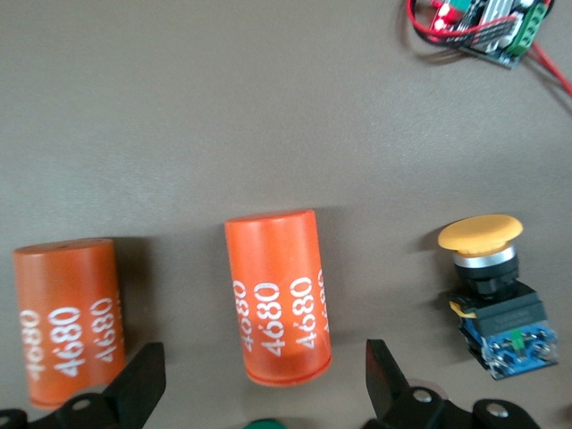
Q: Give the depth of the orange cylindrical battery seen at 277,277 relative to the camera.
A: Looks like 6.4 in.
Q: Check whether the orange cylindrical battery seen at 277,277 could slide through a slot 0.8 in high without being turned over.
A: No
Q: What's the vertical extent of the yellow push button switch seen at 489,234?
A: Its top is 1.1 in up.
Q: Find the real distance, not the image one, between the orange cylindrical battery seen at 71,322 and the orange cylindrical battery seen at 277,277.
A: Roughly 4.2 in.
